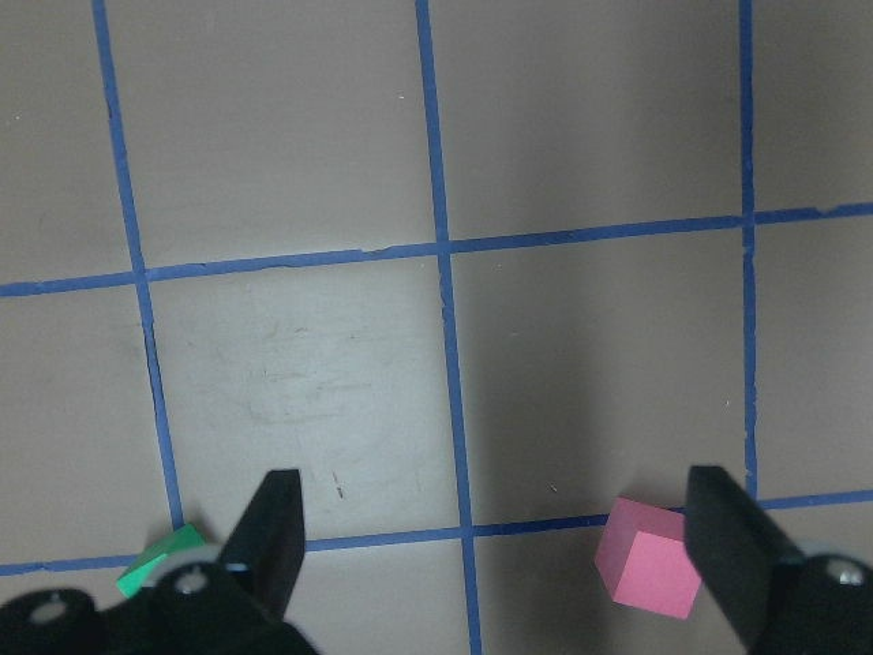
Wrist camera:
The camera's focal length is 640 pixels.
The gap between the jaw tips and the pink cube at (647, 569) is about 38 cm.
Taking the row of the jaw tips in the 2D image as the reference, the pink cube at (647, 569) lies below it.
